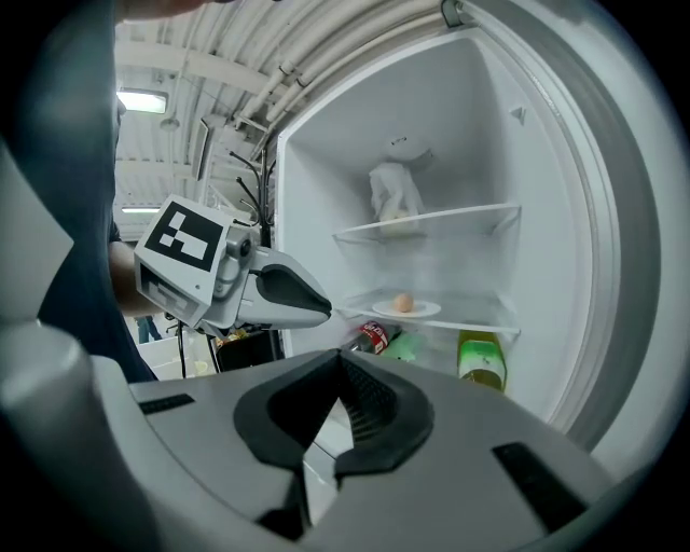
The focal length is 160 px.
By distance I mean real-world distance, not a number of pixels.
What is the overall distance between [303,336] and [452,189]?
0.656m

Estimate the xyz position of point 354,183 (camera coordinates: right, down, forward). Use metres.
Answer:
(0.031, -0.307, 0.524)

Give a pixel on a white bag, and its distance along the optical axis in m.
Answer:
(396, 195), 0.421 m

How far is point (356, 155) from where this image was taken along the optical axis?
15.83 inches

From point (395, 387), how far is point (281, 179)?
1.382 ft

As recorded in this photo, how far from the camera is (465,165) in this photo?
0.389 meters

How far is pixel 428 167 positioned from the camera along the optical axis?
1.427ft

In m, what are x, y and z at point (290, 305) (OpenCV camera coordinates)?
(-0.056, 0.034, 0.161)

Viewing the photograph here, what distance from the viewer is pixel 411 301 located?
1.143ft

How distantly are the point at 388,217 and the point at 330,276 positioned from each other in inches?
9.51

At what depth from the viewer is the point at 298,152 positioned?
0.356m

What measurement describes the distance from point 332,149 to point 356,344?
0.535 m

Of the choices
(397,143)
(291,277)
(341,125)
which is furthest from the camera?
(397,143)

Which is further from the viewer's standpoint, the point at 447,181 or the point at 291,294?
the point at 447,181

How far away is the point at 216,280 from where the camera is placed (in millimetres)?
118

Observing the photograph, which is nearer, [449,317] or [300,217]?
[300,217]

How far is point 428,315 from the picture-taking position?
0.993 feet

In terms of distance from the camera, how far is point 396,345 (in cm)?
47.2
